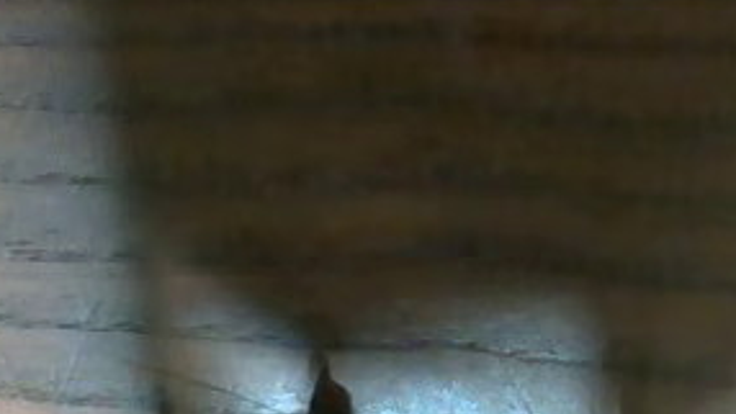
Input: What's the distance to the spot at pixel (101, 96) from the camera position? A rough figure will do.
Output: 9 centimetres
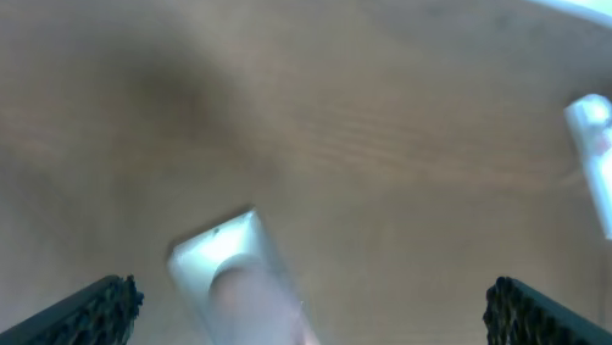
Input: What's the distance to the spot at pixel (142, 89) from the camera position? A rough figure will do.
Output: 34 centimetres
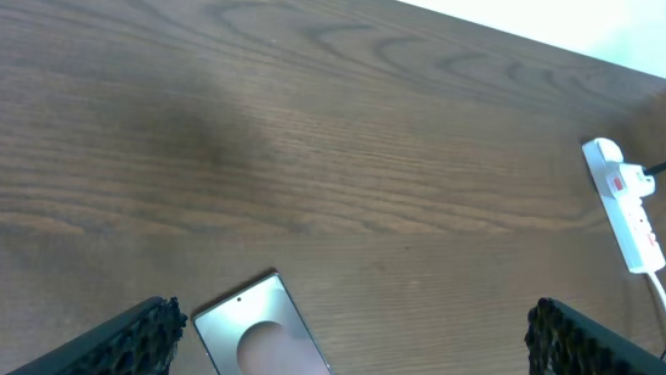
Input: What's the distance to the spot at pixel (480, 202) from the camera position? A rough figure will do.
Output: 48 centimetres
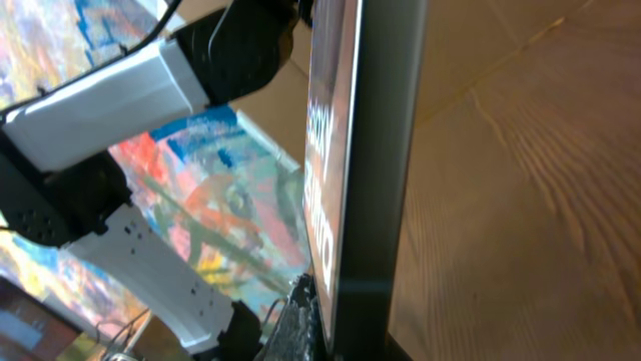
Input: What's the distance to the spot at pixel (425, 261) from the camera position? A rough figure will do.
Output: 47 centimetres
